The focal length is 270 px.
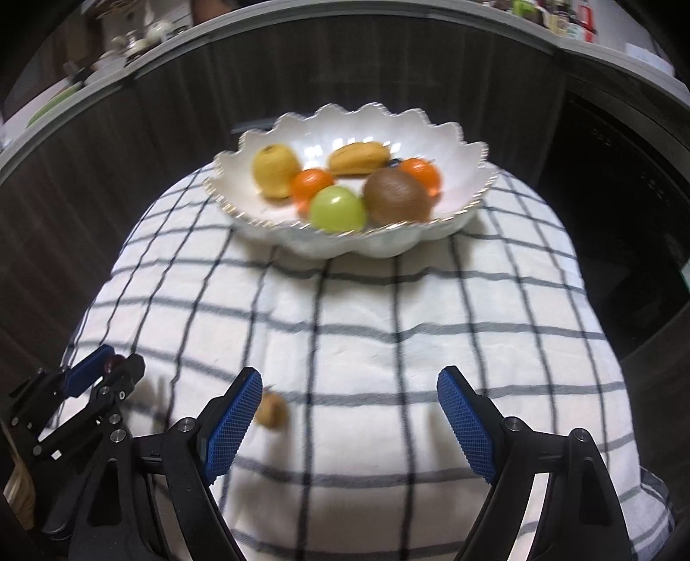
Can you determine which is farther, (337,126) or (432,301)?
(337,126)

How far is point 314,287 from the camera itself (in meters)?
0.21

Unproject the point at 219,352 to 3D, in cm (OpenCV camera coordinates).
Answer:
(-9.8, 4.2, 18.2)

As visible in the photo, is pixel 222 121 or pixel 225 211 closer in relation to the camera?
pixel 225 211

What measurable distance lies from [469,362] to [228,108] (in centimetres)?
90.0

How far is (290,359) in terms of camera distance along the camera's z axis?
179 millimetres

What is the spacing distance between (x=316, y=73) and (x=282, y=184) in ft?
1.86

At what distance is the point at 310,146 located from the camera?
0.32 metres

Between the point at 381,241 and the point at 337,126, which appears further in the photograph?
the point at 337,126

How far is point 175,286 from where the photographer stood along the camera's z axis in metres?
0.22

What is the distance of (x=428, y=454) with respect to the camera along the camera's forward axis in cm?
13.6

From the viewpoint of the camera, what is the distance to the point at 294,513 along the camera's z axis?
0.12 m

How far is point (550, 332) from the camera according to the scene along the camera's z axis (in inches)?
6.93

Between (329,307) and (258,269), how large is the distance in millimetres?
77

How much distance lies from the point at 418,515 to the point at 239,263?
0.25m

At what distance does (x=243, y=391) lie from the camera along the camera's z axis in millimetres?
95

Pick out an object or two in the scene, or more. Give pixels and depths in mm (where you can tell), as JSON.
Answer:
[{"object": "cherry", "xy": [112, 364]}, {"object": "checked cloth", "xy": [387, 311], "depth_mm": 198}, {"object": "tan fruit", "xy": [272, 410], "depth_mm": 141}]

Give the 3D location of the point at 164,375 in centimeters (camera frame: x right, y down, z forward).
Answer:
(-14.7, 6.2, 16.8)
